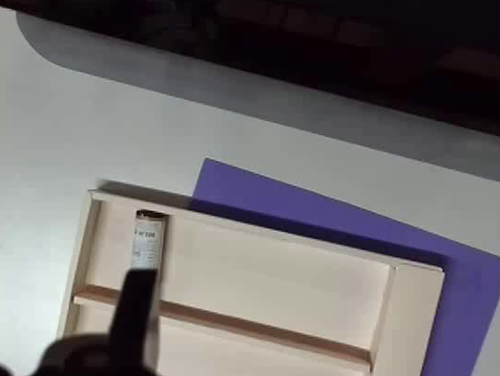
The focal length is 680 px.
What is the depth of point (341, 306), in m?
0.546
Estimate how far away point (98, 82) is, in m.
0.552
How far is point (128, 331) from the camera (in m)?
0.128
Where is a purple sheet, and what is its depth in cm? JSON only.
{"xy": [236, 193], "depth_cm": 54.8}
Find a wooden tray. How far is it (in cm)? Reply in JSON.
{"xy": [298, 314], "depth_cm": 55.0}
